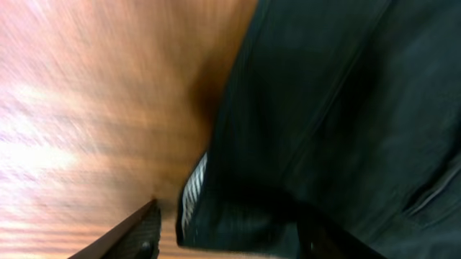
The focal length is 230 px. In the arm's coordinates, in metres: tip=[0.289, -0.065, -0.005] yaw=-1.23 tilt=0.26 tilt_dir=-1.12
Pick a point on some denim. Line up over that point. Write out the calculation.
Denim: at (336, 136)
Spot straight below the gripper: (223, 196)
Offset right in the image: about 0.053 m
Offset up in the image: about 0.024 m
Image right, in the arm's axes = (cos(yaw), sin(yaw)) = (cos(-1.23), sin(-1.23)) = (0.334, -0.942)
Image up, in the arm's axes = (-sin(yaw), cos(yaw)) = (0.942, 0.334)
Move = offset right * image right + offset up * image up = 0.053 * (0.334, -0.942) + 0.024 * (0.942, 0.334) = (0.040, -0.042) m
Goal = tip + move = (0.289, -0.065) + (0.040, -0.042) = (0.329, -0.107) m
Length of the move = sqrt(0.040^2 + (-0.042)^2) = 0.058 m
Lined up before moving (within 0.02 m)? 0.058 >= 0.02, so no
